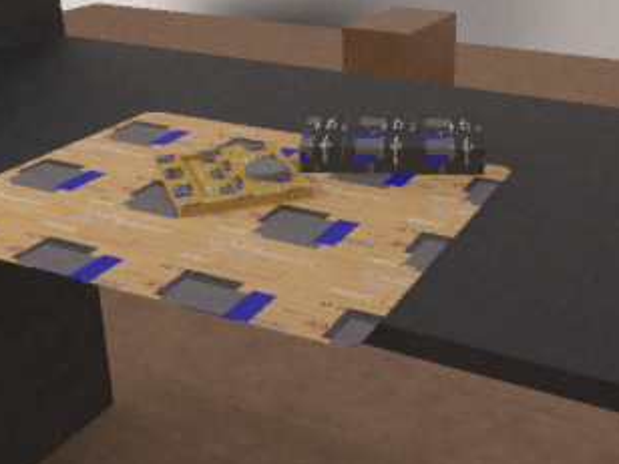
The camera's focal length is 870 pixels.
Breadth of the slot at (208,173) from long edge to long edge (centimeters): 4 centimeters
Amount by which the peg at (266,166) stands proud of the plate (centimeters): 1 centimeter
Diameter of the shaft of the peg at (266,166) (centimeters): 5 centimeters
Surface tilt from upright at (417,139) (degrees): 88 degrees
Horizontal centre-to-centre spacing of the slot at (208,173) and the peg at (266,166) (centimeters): 7 centimeters
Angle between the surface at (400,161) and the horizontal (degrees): 90 degrees
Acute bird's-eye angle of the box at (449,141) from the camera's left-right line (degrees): 6 degrees
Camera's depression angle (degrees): 25 degrees
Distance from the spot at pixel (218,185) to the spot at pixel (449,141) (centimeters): 28 centimeters
